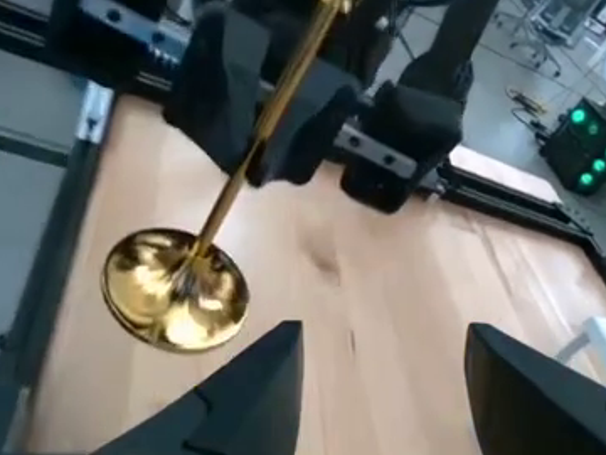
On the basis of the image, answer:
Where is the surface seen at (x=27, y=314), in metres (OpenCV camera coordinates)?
(-0.182, 0.058, 0.372)

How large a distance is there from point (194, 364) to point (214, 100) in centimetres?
23.0

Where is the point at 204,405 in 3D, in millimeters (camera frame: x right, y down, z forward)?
(-12, 23, 69)

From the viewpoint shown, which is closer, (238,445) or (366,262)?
(238,445)

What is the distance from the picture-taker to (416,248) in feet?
2.100

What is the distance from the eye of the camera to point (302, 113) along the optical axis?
23.2 centimetres

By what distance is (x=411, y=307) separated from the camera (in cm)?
55.3

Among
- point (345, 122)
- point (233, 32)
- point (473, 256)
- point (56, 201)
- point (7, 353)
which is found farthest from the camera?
point (473, 256)

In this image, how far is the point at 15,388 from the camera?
274mm

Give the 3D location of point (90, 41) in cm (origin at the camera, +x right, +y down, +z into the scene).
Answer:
(-9.4, -8.2, 25.2)

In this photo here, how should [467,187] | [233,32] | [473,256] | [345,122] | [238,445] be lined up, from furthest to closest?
[467,187], [473,256], [345,122], [233,32], [238,445]

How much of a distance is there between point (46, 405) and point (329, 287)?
26.6 cm

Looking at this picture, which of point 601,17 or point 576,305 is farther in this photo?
point 601,17

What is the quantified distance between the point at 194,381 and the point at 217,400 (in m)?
0.335

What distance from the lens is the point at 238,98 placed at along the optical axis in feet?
0.729

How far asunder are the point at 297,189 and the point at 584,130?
3694 millimetres

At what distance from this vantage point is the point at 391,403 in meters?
0.445

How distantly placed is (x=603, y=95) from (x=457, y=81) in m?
3.930

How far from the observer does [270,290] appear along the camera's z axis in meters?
0.486

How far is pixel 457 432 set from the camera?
1.481ft

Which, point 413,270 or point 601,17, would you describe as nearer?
point 413,270

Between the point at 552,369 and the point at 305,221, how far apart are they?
0.506m

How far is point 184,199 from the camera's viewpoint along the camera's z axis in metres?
0.528
